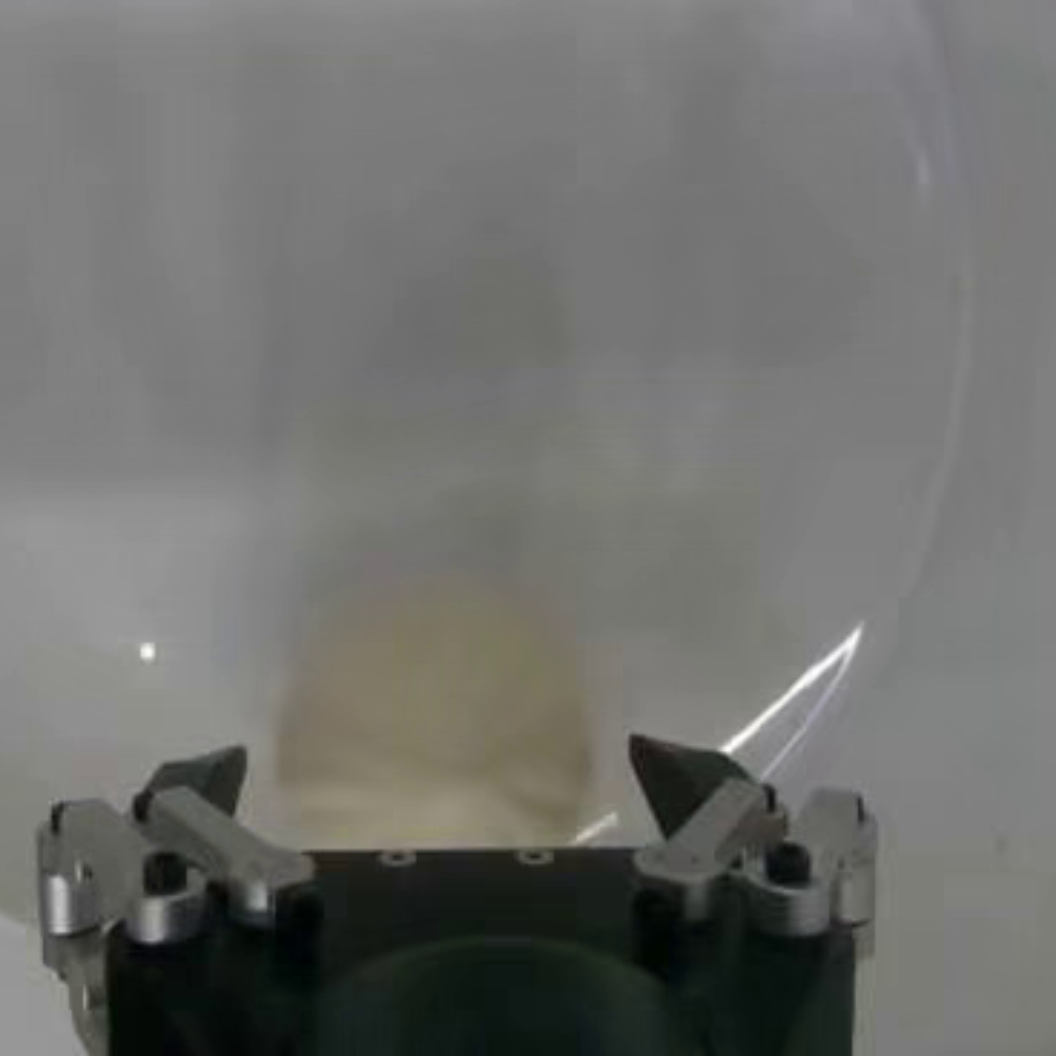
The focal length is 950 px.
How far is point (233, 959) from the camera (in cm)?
14.0
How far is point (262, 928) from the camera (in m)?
0.15
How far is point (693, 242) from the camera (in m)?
0.24
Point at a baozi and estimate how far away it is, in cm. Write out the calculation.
Location: (429, 715)
Endpoints: (280, 718), (590, 709)
Apparent size = sqrt((590 - 280)^2 + (718 - 709)^2) = 310 px
Real size: about 8.3 cm
Depth = focal length * real size / apparent size = 950 * 8.3 / 310 = 25.4 cm
